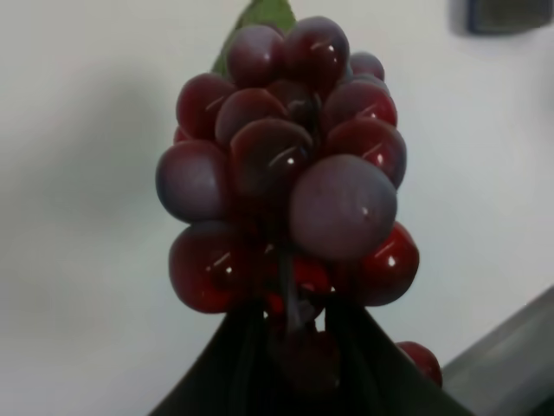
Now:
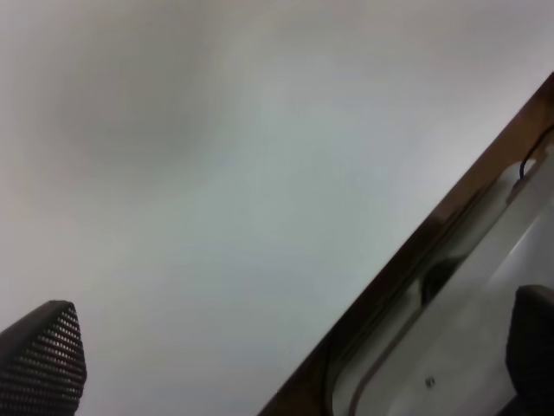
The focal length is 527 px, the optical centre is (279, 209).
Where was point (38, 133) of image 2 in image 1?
[94, 238]
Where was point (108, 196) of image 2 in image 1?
[156, 309]
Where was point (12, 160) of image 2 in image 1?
[67, 262]
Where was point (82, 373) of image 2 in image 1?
on the gripper
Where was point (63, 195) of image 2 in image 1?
[114, 303]
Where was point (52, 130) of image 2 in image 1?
[108, 236]
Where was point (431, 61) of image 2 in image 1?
[495, 220]
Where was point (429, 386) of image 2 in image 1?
out of view
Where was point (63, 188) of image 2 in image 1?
[114, 296]
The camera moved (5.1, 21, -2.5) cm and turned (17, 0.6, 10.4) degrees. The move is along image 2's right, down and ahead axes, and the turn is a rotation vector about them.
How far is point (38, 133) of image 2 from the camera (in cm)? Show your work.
Same point in image 1: (94, 238)
Lens distortion: small
Without the rotation = (94, 238) rotated by (-17, -0.6, -10.4) degrees = (98, 439)
Shift in y = 439 - 133 = 306 px
Pixels from centre = 439 - 209 = 230 px
Depth = (focal length · move down - pixels from centre · move ahead) / shift = (527 · 21 - 230 · (-2.5)) / 306 = (11067 - (-575)) / 306 = 11642 / 306 = 38.0 cm
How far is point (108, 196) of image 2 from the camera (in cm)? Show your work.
Same point in image 1: (156, 309)
Lens distortion: small
Without the rotation = (156, 309) rotated by (-17, -0.6, -10.4) degrees = (173, 511)
Shift in y = 511 - 196 = 315 px
Pixels from centre = 511 - 209 = 302 px
Depth = (focal length · move down - pixels from centre · move ahead) / shift = (527 · 21 - 302 · (-2.5)) / 315 = (11067 - (-755)) / 315 = 11822 / 315 = 37.5 cm
